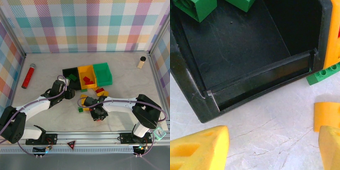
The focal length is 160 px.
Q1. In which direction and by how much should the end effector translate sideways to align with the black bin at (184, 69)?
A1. 5.0 cm left

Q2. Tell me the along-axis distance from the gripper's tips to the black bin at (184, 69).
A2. 1.5 cm

